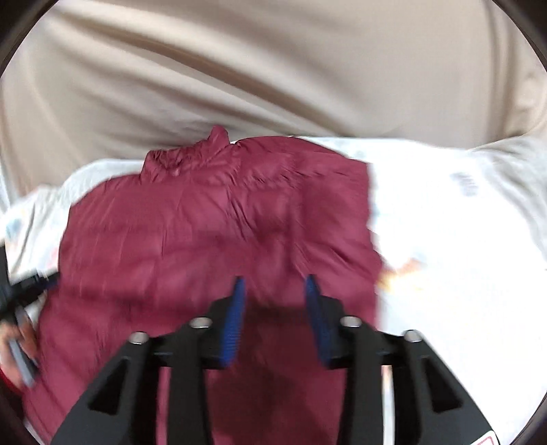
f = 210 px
is the spot at (280, 153) closer than 60 centimeters to the camera
yes

Looking at this photo, what's the depth of the spot at (304, 135)? (Unit: centimetres)
30.2

The spot at (304, 135) to the spot at (404, 294), how far? (Unit: centimetres)
26.0

